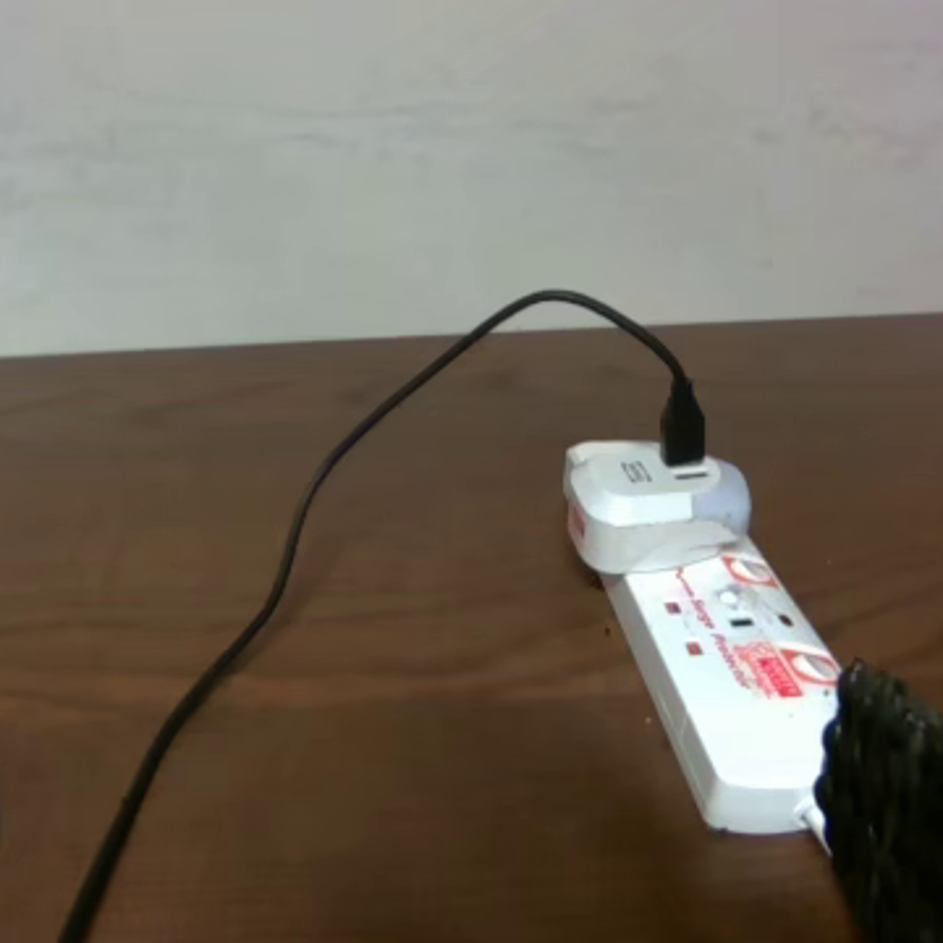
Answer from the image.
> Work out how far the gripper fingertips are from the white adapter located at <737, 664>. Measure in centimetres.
roughly 23.8 cm
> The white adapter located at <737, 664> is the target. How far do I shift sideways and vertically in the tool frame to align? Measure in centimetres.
right: 12.1 cm, down: 11.4 cm
